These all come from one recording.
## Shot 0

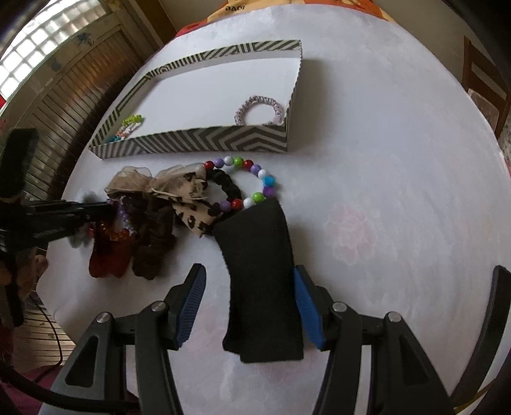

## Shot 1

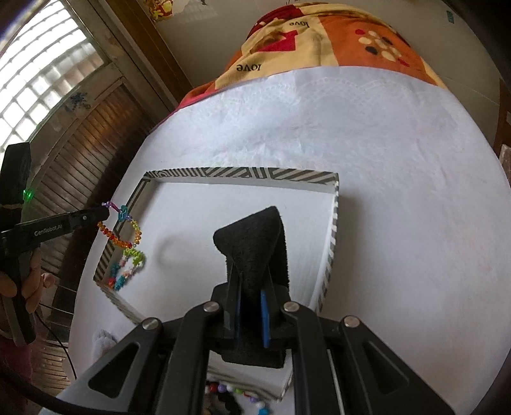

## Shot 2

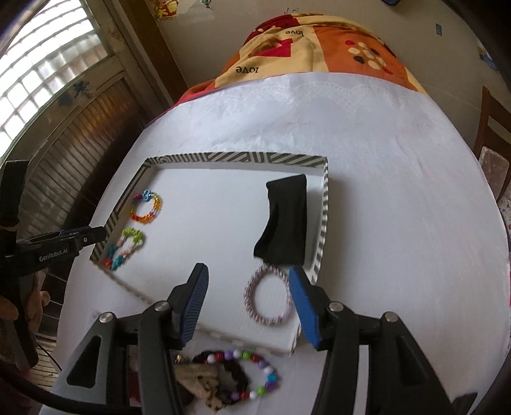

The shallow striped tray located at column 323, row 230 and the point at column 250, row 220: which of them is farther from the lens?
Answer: The point at column 250, row 220 is further.
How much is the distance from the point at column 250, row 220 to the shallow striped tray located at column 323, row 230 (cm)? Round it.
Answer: I'd say 10 cm.
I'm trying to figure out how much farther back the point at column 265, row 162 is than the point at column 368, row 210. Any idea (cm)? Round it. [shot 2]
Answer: Close to 6 cm.
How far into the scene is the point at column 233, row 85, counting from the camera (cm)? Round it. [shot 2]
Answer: 36 cm or so.
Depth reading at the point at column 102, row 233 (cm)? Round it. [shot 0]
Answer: Estimated at 18 cm.
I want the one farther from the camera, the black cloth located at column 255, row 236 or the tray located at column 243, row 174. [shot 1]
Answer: It would be the tray.
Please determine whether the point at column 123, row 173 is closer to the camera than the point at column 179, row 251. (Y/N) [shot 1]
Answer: N
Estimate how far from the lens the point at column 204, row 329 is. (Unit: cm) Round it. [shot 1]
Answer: Somewhere near 7 cm.
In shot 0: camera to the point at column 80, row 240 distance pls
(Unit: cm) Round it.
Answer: Roughly 20 cm.
